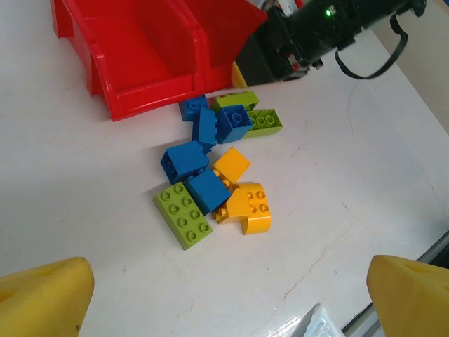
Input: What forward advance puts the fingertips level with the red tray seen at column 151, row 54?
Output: 32.9 centimeters.
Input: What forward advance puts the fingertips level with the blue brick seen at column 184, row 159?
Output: 19.9 centimeters.
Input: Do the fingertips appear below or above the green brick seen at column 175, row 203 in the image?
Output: Below.
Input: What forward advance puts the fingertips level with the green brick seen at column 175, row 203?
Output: 16.6 centimeters.
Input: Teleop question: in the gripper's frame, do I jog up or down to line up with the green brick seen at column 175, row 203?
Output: Down.
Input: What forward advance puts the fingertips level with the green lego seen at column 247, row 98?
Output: 30.5 centimeters.
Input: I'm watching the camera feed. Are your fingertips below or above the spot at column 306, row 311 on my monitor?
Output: Above.
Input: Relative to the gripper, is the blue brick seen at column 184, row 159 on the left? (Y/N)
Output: Y.
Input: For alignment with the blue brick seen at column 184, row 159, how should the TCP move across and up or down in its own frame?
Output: Left 4.6 centimeters, down 4.7 centimeters.
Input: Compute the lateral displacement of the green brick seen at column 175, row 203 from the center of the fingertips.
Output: Left 5.2 centimeters.
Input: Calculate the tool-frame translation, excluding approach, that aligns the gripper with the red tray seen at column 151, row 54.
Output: Left 10.2 centimeters, up 5.0 centimeters.
